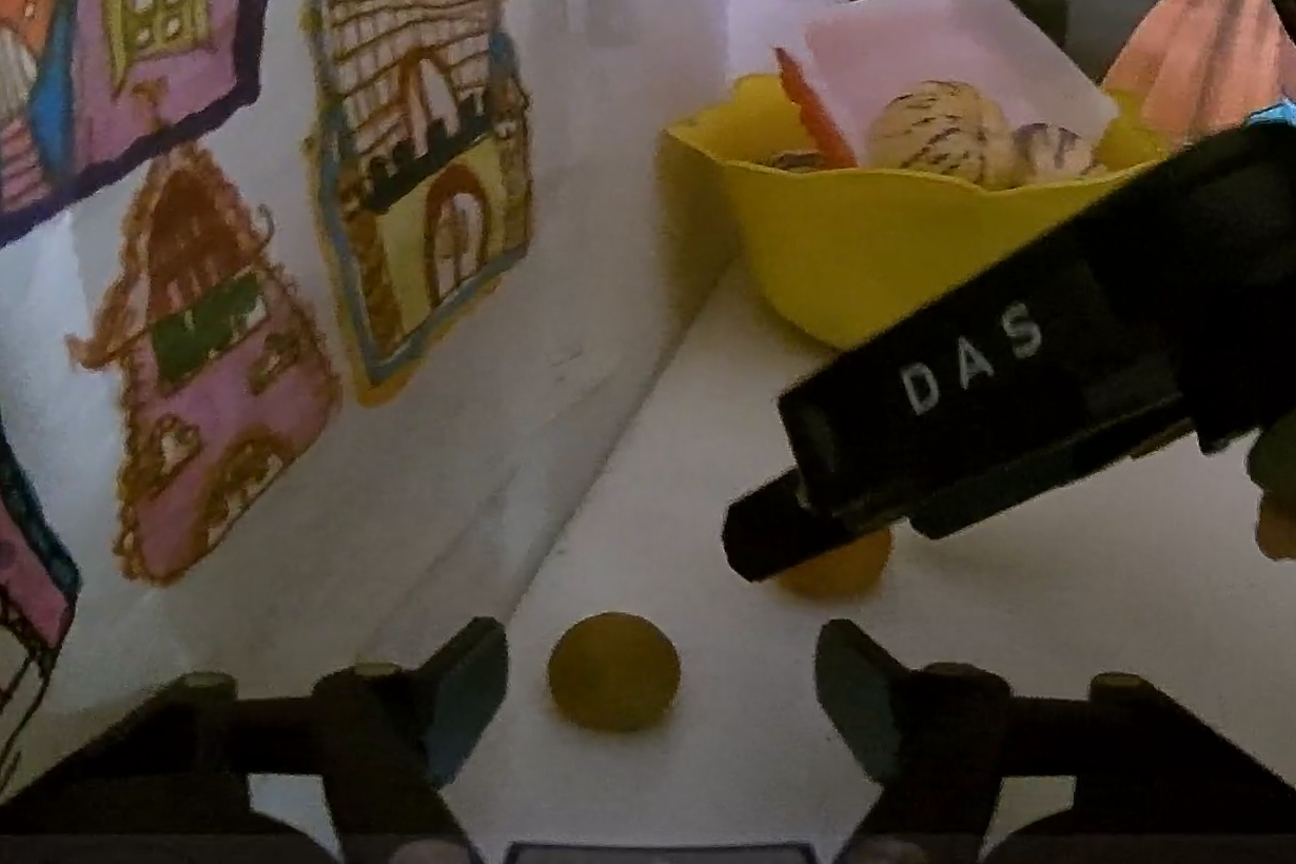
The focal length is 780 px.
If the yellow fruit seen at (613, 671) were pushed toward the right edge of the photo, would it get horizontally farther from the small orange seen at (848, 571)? No.
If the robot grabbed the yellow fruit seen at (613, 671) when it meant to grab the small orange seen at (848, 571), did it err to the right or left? Left.
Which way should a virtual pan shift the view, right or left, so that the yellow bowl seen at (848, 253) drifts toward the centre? Right.
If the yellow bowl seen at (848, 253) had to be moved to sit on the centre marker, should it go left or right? Left.
